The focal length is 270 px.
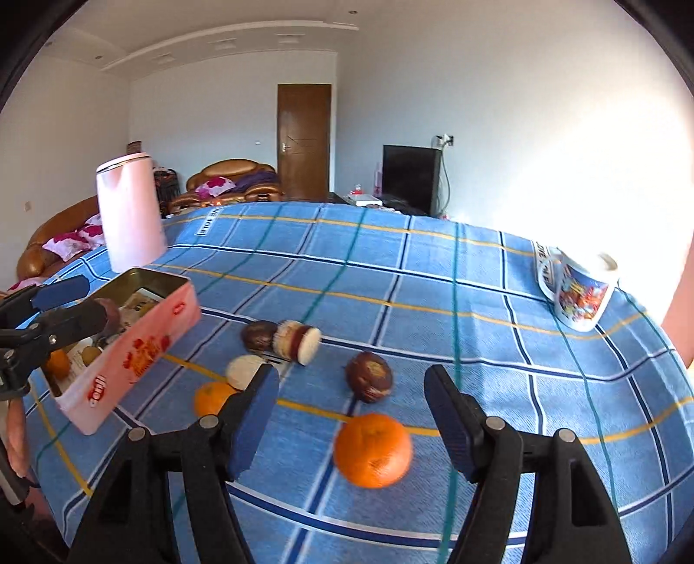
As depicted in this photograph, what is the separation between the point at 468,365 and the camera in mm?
216

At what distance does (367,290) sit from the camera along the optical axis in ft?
1.07

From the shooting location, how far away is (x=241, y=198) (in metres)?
2.83

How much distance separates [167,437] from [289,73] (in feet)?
15.50

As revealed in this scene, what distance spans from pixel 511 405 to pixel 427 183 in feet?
5.13

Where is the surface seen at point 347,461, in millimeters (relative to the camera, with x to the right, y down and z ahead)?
(-2, 88, 126)

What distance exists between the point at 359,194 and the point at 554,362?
2.42 meters

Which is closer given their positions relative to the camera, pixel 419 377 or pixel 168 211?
pixel 419 377

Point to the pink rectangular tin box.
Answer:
[129, 347]

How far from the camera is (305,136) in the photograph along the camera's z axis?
3725mm

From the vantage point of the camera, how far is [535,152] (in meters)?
0.86

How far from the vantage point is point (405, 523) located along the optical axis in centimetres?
10.9

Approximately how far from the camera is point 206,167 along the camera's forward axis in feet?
10.49

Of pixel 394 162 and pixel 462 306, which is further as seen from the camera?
pixel 394 162

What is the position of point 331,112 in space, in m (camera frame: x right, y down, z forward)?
(-0.306, -3.079, 3.610)

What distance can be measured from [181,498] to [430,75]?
2.23m

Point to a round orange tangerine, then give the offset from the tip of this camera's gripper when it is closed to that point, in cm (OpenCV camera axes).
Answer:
(372,450), offset (1.1, 4.4, -0.4)

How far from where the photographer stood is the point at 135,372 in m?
0.18

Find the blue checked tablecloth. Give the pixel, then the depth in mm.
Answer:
(433, 282), 348 mm

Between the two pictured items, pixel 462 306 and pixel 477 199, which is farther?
pixel 477 199
